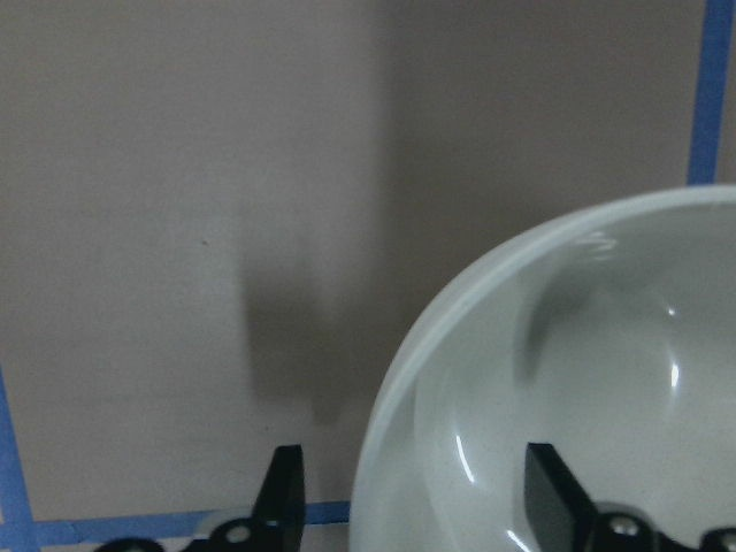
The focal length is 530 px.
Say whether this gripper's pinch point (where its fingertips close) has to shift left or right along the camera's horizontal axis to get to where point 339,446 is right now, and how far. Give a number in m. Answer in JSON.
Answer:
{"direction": "left", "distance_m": 0.024}

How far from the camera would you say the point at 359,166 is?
6.66 inches

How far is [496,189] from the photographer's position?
0.174 meters

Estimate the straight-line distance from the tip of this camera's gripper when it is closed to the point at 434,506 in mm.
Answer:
32

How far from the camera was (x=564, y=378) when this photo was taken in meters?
0.191

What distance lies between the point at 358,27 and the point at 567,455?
6.40 inches

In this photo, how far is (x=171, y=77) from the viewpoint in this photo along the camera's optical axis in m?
0.159

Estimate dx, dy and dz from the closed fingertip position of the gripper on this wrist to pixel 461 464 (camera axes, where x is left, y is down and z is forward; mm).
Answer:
(-20, 9, 30)

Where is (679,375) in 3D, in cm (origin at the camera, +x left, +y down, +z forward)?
(-10.7, 3.4, 18.5)

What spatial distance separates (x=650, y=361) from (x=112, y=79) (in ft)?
0.653

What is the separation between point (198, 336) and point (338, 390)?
0.051 meters

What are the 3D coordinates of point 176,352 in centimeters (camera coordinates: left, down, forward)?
(6.5, 2.5, 17.7)

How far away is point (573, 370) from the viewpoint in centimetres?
19.0

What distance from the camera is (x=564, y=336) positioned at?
0.615 feet

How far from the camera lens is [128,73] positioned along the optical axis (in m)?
0.158

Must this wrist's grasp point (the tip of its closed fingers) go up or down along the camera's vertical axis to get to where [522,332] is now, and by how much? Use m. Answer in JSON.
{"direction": "up", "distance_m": 0.038}

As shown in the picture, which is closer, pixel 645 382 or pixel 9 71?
pixel 9 71

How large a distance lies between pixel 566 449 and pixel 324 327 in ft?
0.324

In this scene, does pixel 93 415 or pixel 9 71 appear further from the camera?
pixel 93 415

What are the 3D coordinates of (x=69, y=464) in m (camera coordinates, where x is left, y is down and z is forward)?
(0.104, 0.064, 0.183)

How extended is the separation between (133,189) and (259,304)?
2.07 inches

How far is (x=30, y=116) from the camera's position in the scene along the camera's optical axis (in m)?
0.158

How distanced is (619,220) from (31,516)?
22.5 cm

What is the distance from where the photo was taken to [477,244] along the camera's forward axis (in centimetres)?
17.8
